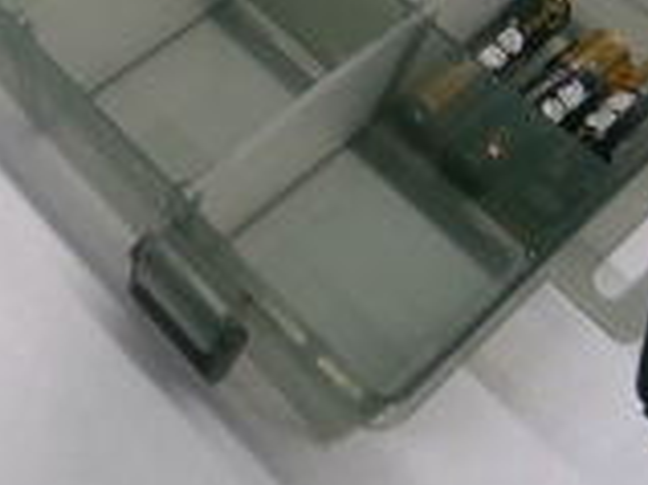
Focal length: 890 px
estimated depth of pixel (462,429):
0.193 m
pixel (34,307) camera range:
0.183 m
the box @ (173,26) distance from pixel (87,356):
0.083 m
